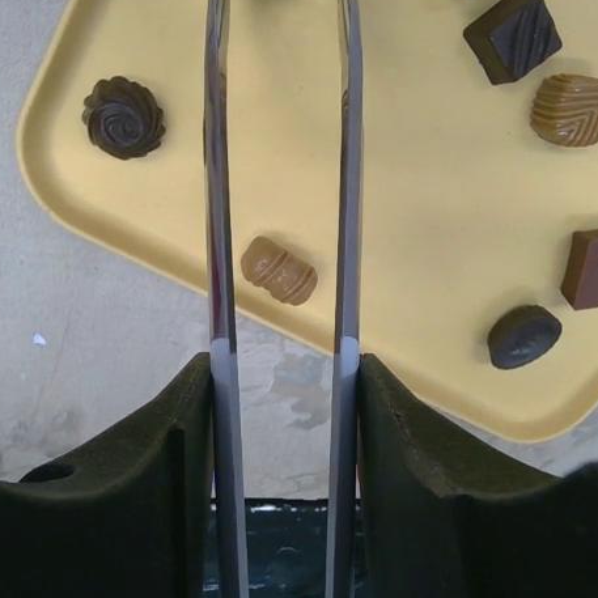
If the image is cropped to the columns between its right edge and the brown block near column 594, row 266's center, is the dark swirled round's center inside the crop?
no
Which side of the dark swirled round would I tap, left or right as seen in the image, to move it farther from the brown block near column 594, row 266?
right
After the wrist spins the camera 360 degrees about its viewing axis, where does the yellow tray near column 410, row 206 appear, left or right?
right
